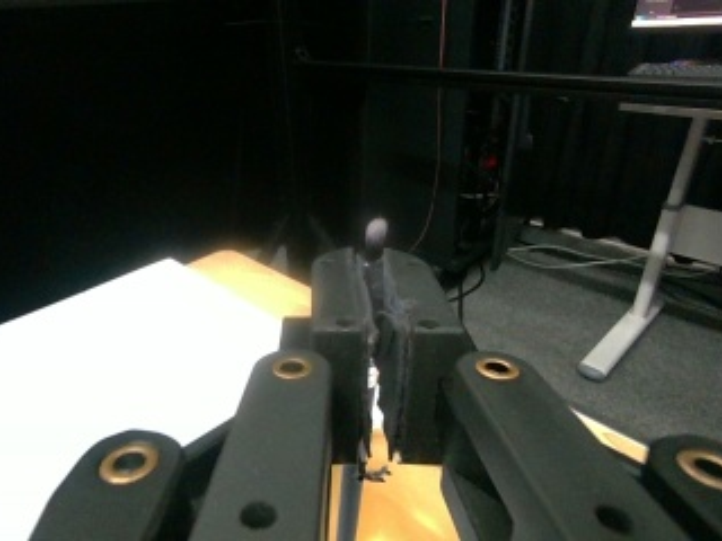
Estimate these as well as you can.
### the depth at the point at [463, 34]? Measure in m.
1.4 metres.

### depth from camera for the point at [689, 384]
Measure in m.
1.4 metres.

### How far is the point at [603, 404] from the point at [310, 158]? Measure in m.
1.1 metres.

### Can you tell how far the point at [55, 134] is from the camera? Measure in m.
1.0 metres.

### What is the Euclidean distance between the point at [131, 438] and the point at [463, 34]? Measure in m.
1.5 metres.

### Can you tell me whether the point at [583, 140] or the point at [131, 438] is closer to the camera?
The point at [131, 438].

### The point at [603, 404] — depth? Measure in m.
1.3 metres.

